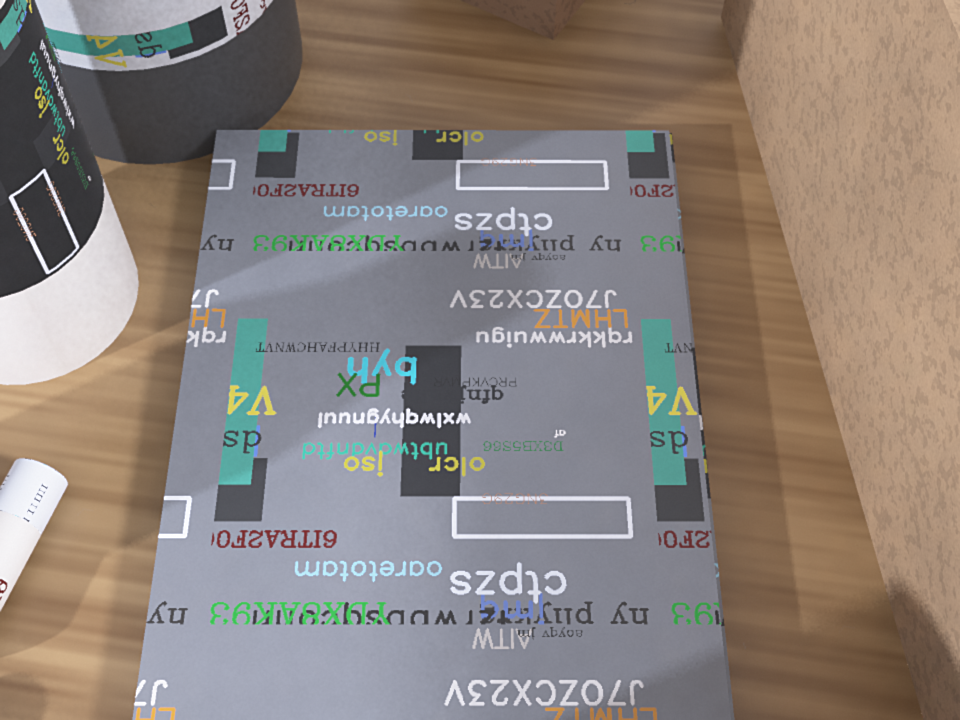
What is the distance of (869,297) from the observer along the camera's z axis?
1.021ft

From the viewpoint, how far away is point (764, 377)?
13.77 inches

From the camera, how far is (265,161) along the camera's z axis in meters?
0.376

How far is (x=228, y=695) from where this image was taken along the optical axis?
0.958ft

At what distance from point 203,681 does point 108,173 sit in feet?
0.553

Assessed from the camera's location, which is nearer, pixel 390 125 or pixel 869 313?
pixel 869 313

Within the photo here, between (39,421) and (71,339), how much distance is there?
24 mm

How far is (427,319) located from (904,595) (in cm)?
14.1

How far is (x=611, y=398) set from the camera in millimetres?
334

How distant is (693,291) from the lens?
36.5cm

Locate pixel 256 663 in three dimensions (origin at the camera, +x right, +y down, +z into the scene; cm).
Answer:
(-5.2, 7.1, 29.6)

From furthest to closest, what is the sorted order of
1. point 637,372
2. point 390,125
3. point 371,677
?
1. point 390,125
2. point 637,372
3. point 371,677

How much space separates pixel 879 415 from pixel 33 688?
0.705ft

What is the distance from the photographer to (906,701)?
0.302m

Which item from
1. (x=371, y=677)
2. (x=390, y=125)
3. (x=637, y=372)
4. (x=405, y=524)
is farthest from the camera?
(x=390, y=125)

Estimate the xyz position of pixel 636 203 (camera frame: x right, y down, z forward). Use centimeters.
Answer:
(4.5, -4.5, 36.8)

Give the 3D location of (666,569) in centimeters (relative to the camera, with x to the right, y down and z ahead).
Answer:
(4.5, 5.1, 30.9)

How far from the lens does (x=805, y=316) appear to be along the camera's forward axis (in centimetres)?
36.0

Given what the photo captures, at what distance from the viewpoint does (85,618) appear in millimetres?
313

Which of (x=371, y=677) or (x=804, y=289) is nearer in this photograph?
(x=371, y=677)

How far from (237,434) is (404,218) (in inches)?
3.21

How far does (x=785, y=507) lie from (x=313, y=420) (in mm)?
125

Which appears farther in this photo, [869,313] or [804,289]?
[804,289]
